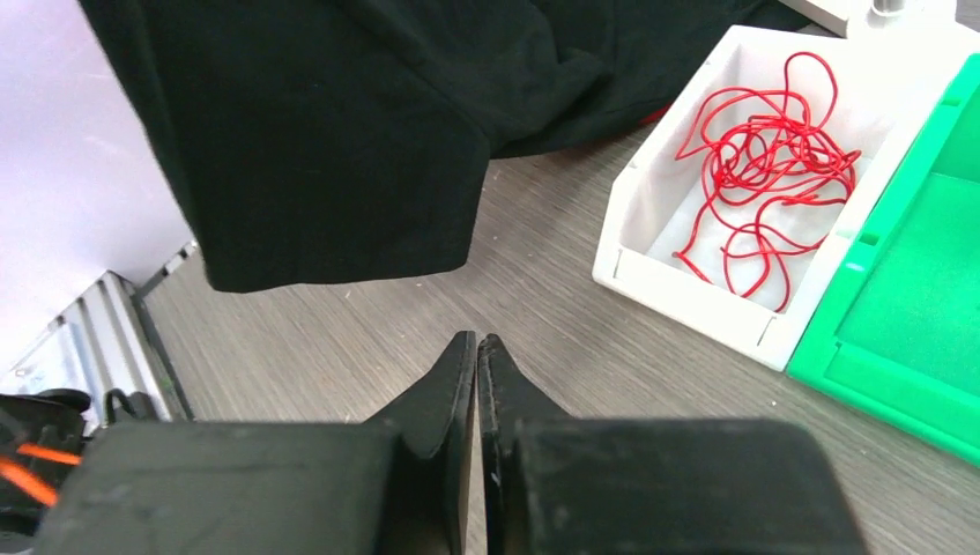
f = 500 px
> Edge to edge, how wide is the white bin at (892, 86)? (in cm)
12.4 cm.
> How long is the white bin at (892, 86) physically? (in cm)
18.6 cm.
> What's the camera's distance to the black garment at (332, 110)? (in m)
0.232 m.
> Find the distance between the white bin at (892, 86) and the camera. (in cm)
27.6 cm.
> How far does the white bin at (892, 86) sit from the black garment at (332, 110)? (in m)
0.303 m.
